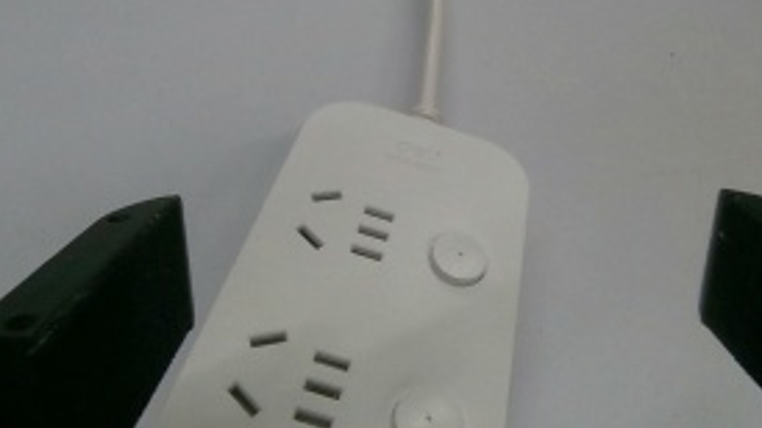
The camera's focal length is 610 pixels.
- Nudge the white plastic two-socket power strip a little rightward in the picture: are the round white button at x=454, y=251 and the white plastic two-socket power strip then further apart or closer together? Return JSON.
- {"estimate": "closer together"}
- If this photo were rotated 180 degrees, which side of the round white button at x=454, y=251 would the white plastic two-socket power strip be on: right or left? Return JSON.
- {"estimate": "right"}
